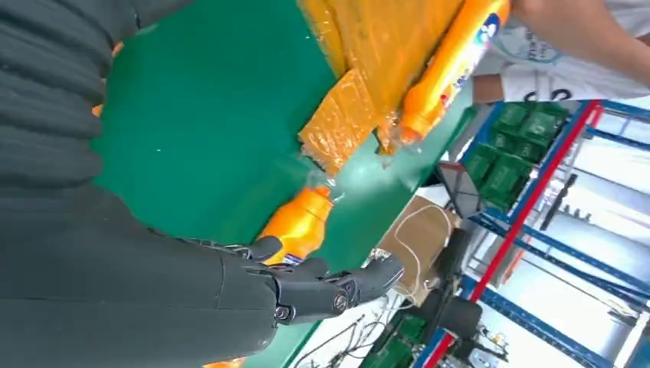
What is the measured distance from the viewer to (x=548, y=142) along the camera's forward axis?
2.467 metres

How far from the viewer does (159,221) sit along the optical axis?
348 millimetres

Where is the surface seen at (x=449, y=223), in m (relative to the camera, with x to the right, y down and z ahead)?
(0.301, 0.090, 0.802)

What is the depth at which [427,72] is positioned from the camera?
53.5 centimetres

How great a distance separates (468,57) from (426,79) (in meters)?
0.082

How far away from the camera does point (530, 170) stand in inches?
97.53

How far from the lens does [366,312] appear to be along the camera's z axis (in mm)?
980

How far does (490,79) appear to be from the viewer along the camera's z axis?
0.829 meters

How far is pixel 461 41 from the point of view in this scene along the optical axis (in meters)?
0.521

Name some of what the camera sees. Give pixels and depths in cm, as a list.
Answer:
- bottle (453, 65): 52.2 cm

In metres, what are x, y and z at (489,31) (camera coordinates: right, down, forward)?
(0.271, -0.255, 0.542)

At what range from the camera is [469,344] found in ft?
12.323
